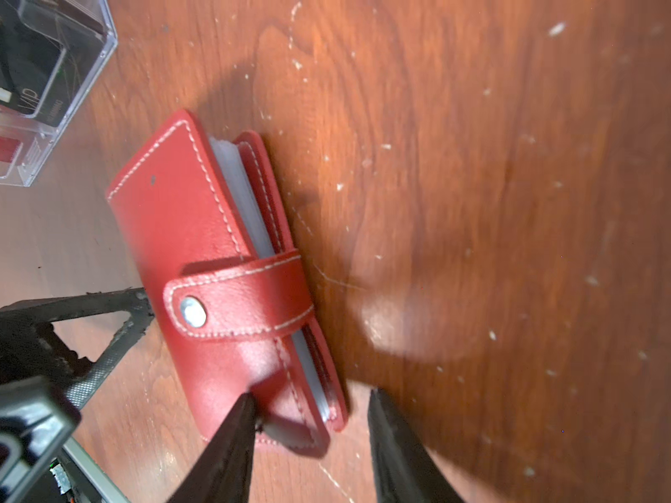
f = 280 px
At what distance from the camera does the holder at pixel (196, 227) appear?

That's 8.5 centimeters.

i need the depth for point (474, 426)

That's 8.5 centimeters.

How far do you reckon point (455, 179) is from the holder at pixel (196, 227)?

It comes to 7.5 centimeters.

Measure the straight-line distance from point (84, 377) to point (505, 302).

It's about 20.9 centimeters.

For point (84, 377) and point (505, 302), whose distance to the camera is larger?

The more distant is point (84, 377).

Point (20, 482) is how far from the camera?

I'd estimate 7.7 centimeters.

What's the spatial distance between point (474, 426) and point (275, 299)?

It comes to 6.6 centimeters.

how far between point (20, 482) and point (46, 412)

approx 2.1 centimeters

